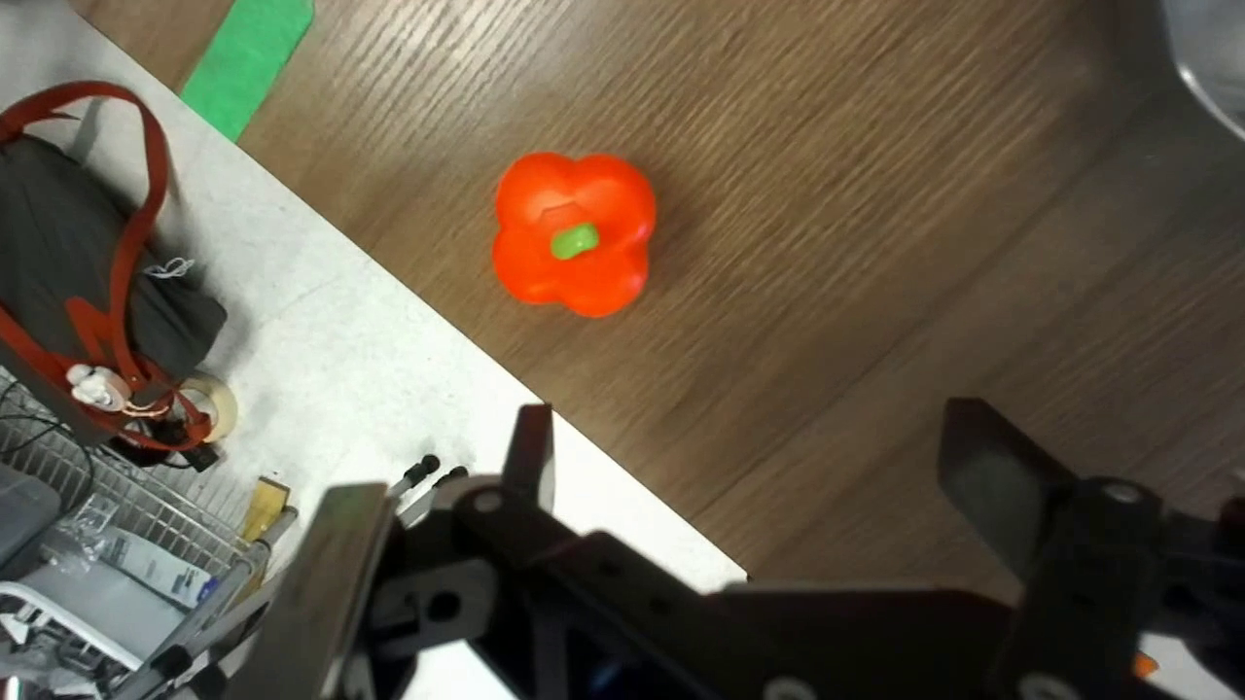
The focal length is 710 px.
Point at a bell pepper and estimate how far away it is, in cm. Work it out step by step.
Position in the image: (588, 218)
Edge pixels: (498, 229), (650, 239)
Size in pixels = sqrt((650 - 498)^2 + (239 - 229)^2) = 152 px
Actual size: about 4.6 cm
Distance from the camera = focal length * actual size / size in pixels = 710 * 4.6 / 152 = 21.5 cm
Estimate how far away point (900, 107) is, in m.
0.23
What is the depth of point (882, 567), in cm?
28.9
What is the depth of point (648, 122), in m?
0.24
